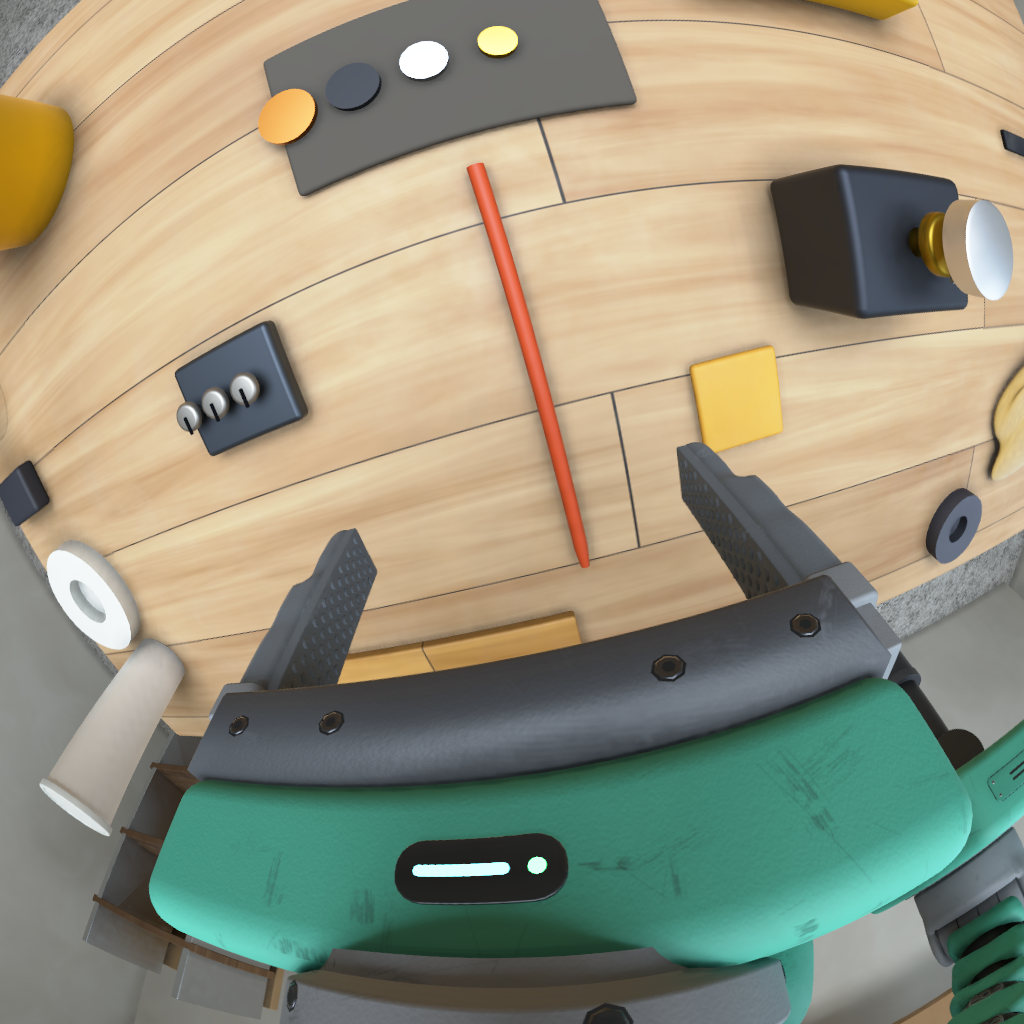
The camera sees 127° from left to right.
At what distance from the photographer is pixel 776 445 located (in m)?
0.34

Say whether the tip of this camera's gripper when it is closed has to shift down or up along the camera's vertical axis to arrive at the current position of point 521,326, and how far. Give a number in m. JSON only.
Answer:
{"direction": "up", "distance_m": 0.123}

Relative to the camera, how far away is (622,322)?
0.30 meters

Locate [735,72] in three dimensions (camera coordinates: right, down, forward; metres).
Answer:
(0.163, -0.321, 0.197)

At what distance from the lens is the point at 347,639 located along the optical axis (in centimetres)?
12.9

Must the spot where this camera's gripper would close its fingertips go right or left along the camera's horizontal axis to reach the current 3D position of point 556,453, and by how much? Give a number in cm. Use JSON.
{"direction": "right", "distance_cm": 3.1}

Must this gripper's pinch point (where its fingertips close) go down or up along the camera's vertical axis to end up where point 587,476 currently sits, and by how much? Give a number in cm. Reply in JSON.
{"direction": "up", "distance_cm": 2.8}

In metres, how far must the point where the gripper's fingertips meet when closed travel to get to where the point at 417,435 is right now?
0.20

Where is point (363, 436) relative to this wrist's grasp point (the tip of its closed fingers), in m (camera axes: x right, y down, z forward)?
(-0.115, -0.058, 0.182)

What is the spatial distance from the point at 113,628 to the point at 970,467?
41.95 inches

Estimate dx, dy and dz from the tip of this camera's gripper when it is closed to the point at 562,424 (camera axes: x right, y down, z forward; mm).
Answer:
(35, -65, 181)

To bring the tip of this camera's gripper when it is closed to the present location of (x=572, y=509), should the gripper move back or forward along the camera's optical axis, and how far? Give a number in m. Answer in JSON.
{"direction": "forward", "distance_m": 0.202}

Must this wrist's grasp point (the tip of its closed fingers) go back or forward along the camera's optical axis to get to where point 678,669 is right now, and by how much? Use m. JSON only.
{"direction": "back", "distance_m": 0.098}

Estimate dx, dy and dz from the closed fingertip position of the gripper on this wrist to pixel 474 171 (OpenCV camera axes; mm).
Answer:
(-26, -217, 84)

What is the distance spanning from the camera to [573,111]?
0.22m

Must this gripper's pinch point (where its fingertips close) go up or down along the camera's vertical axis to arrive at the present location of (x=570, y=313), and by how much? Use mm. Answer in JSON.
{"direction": "up", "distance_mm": 137}

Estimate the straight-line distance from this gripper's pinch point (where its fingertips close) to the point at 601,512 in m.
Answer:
0.23

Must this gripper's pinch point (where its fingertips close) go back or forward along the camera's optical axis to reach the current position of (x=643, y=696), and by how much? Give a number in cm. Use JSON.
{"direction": "back", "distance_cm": 9.9}

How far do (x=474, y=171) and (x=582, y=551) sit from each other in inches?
11.66
